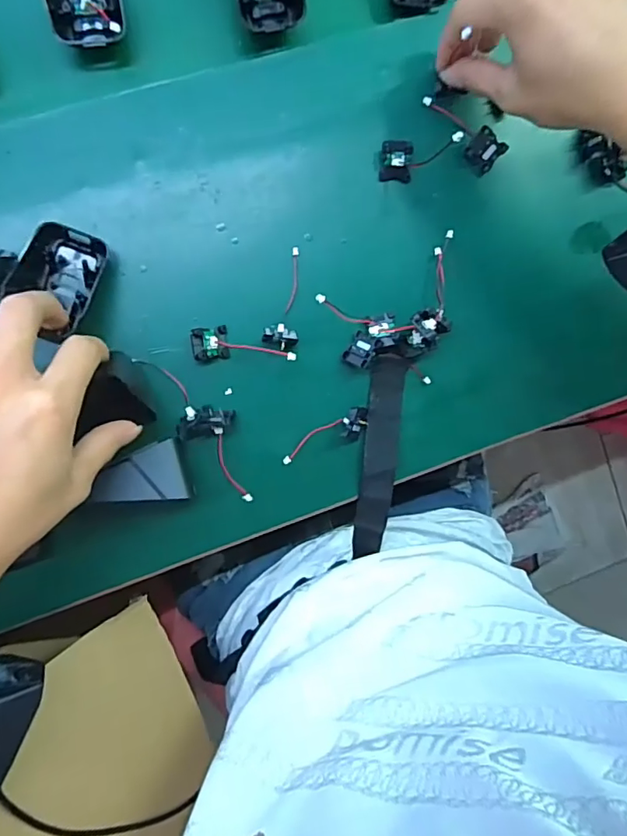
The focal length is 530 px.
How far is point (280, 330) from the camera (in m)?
0.338
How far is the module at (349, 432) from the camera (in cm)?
36.2
